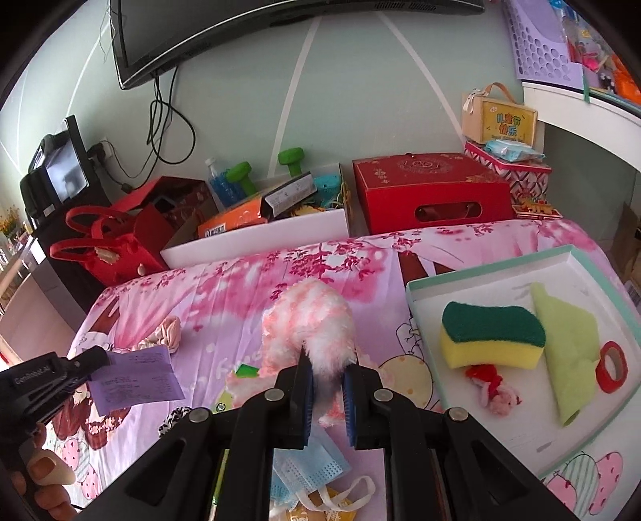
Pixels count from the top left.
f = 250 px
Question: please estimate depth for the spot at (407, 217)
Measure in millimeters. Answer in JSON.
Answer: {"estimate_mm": 442}

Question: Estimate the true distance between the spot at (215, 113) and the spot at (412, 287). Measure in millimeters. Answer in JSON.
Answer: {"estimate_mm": 682}

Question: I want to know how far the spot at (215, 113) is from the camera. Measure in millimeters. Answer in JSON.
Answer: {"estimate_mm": 524}

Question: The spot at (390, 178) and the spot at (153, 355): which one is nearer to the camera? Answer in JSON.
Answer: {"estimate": "spot at (153, 355)"}

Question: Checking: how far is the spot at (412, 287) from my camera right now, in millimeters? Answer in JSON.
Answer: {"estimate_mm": 260}

